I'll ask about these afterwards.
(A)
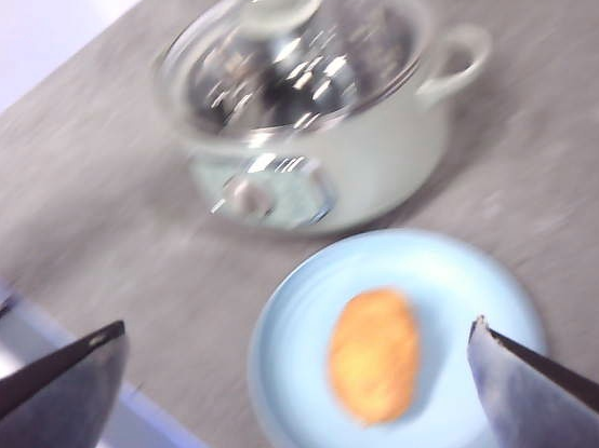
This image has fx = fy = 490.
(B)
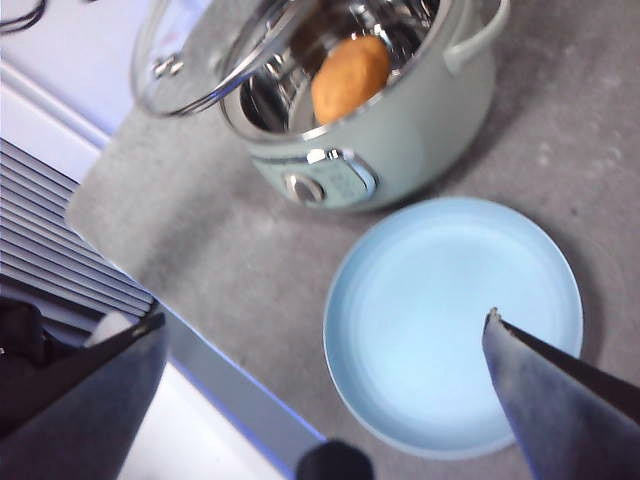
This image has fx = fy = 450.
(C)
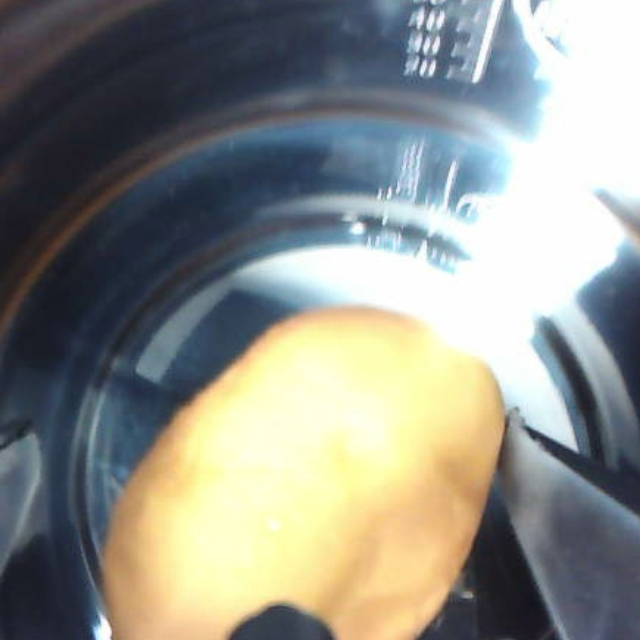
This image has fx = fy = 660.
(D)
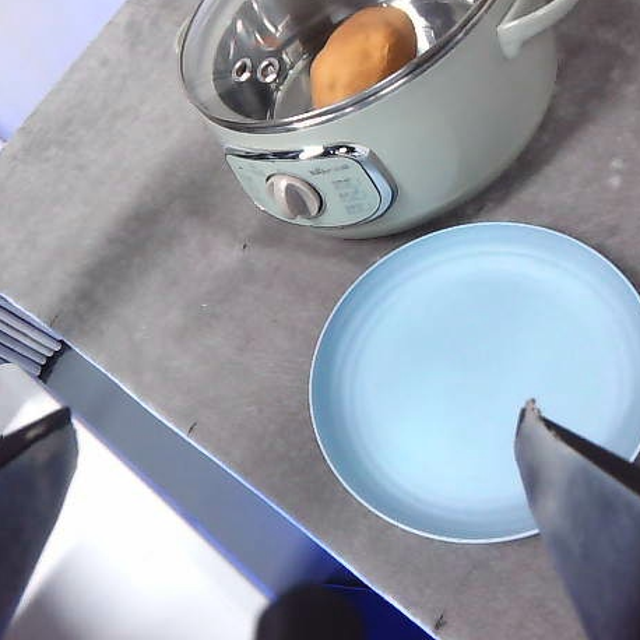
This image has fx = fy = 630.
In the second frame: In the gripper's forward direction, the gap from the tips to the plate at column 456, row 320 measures 7.7 inches.
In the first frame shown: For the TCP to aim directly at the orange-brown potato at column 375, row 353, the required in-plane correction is 1.9 inches to the right and 4.2 inches down.
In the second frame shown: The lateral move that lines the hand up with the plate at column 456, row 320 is 4.1 inches to the right.
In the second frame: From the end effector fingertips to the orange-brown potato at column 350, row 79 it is 12.7 inches.
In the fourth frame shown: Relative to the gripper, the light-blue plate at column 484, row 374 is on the right.
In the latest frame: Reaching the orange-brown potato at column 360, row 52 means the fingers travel 1.7 inches to the right, 3.0 inches up and 13.7 inches forward.
